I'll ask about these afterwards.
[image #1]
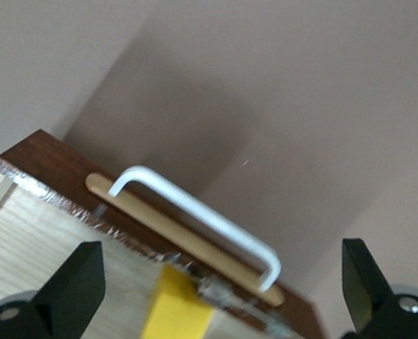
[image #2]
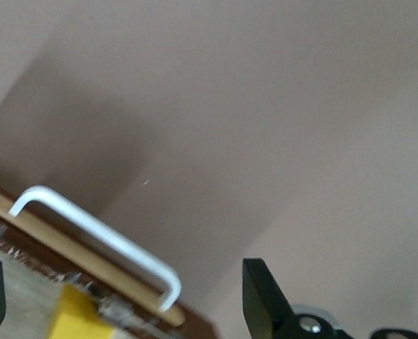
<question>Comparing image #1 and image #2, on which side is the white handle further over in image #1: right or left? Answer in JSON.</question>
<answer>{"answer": "right"}</answer>
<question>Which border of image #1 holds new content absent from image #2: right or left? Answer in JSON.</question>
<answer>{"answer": "left"}</answer>
